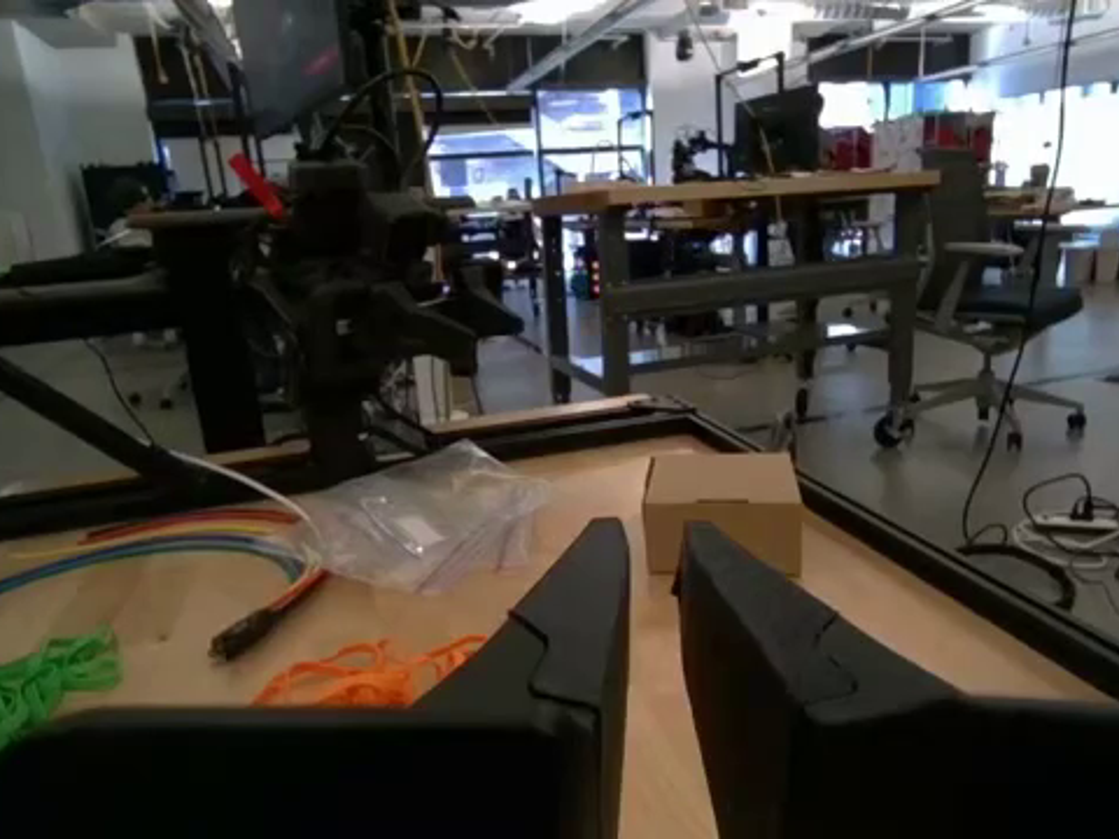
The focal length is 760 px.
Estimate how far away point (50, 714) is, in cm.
40.3
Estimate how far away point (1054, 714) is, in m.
0.035
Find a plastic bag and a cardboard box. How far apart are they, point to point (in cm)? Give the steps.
Plastic bag: at (425, 523), depth ≈ 59.8 cm
Cardboard box: at (735, 490), depth ≈ 51.8 cm
Difference across the image ≈ 22.9 cm
Depth difference = 59.8 - 51.8 = 8.0 cm
Straight-line distance = √(difference across the image² + depth difference²) = √(22.9² + 8.0²) = 24.3 cm
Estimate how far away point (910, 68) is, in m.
5.609
